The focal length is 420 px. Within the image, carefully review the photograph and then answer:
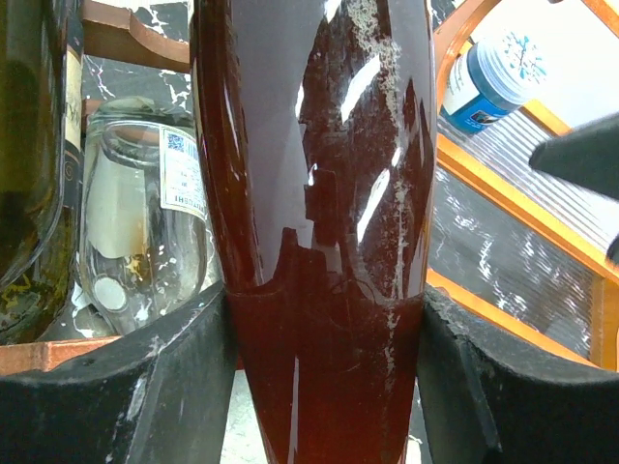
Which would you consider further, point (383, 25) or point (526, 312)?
point (526, 312)

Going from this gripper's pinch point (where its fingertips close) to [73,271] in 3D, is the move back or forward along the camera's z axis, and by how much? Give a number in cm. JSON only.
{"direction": "forward", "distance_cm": 7.0}

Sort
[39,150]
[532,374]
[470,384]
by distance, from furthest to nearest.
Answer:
[39,150] > [470,384] > [532,374]

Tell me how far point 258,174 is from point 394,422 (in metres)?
0.08

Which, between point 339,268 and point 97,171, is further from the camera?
point 97,171

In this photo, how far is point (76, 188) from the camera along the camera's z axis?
218mm

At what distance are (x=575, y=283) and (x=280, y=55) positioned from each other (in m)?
0.70

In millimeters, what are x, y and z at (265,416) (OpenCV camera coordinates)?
(-12, 51, 115)

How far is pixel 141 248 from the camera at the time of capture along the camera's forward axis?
0.37 metres

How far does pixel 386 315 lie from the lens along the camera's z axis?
0.10 metres

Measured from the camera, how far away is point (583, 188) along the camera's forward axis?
0.20 m

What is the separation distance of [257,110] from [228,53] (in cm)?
1.4

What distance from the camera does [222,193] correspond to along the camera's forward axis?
101mm

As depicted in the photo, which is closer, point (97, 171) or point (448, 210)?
point (97, 171)

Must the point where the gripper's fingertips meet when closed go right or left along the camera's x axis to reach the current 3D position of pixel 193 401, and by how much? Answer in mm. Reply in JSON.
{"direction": "left", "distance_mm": 33}

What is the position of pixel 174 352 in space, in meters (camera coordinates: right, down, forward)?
(-0.028, 0.025, 0.088)

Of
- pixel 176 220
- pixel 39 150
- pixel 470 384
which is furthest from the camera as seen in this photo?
pixel 176 220

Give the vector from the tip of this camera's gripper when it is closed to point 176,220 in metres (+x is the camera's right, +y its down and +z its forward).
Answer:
(-0.104, -0.027, 0.169)

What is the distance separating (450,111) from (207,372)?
321mm

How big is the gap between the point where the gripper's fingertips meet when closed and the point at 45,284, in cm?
14.2

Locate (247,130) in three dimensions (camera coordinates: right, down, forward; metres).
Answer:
(-0.014, -0.022, 0.094)

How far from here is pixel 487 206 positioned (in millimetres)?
586

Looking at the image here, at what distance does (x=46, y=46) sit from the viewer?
115 mm

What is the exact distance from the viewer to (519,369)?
0.221 feet

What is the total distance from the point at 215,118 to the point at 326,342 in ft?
0.20

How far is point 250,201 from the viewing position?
0.321ft
